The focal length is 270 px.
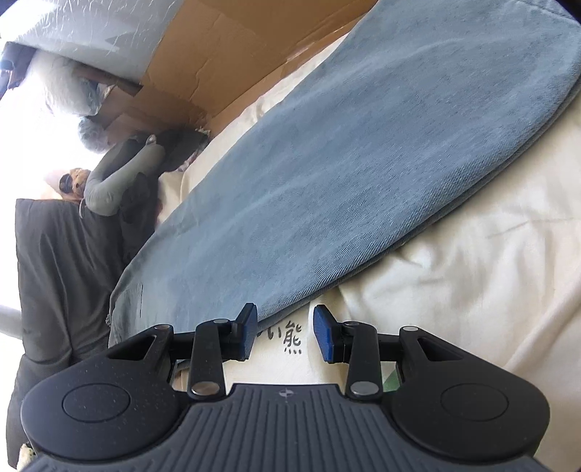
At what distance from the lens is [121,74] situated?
0.45 metres

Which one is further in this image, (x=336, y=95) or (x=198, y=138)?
(x=198, y=138)

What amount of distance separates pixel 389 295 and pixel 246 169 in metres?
0.23

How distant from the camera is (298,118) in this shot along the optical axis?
0.836 feet

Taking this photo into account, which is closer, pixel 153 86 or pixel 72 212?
pixel 153 86

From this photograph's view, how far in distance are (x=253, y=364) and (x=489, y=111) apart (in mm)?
270

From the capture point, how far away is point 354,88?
0.21 meters

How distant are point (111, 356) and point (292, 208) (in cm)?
19.1

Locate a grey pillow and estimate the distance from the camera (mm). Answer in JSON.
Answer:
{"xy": [120, 182], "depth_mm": 534}

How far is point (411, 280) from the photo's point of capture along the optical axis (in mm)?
144

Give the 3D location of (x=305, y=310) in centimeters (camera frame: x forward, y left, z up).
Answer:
(20.4, -1.2, -4.8)

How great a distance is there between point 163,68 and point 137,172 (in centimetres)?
25.0

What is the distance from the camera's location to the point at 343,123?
0.690 ft

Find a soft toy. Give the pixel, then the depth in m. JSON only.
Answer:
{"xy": [76, 185], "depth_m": 0.636}

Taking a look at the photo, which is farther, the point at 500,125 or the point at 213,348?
the point at 500,125

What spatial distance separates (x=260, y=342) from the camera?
0.23 m

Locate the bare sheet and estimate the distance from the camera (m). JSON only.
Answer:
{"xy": [472, 291], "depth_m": 0.116}

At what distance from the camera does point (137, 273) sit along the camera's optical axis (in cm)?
52.3

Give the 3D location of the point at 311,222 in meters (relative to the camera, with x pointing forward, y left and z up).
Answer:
(0.212, -0.017, 0.021)

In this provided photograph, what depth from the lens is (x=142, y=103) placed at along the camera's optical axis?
52.8cm
